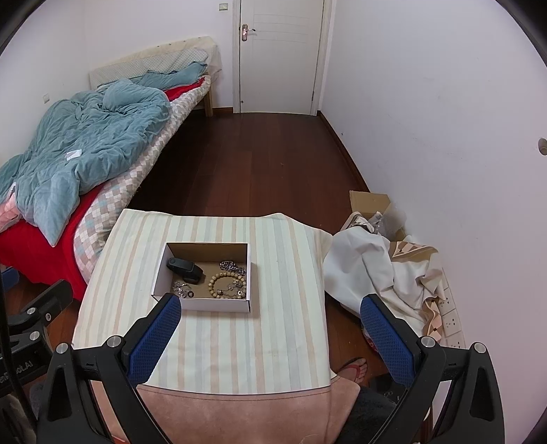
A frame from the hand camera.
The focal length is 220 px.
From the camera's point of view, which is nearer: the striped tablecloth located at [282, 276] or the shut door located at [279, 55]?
the striped tablecloth
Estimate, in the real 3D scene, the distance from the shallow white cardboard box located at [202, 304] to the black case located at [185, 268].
85 millimetres
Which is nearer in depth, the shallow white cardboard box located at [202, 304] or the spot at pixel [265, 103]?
the shallow white cardboard box located at [202, 304]
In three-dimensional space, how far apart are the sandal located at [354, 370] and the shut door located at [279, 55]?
2526 millimetres
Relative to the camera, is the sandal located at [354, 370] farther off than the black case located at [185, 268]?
yes
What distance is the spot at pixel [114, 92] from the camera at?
942 millimetres
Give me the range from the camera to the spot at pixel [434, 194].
687 millimetres
